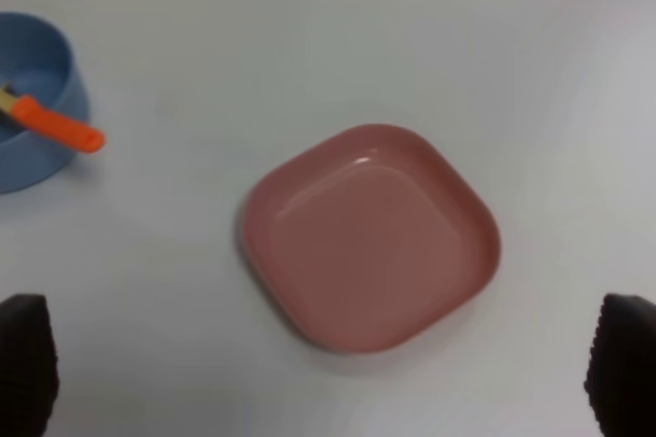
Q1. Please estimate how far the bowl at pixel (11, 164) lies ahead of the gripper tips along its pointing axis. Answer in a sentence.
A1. For the fingertips to be even with the bowl at pixel (11, 164), the arm must advance 27.1 cm.

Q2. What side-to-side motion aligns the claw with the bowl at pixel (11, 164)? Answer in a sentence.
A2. To be in line with the bowl at pixel (11, 164), the fingertips should slide 18.3 cm left.

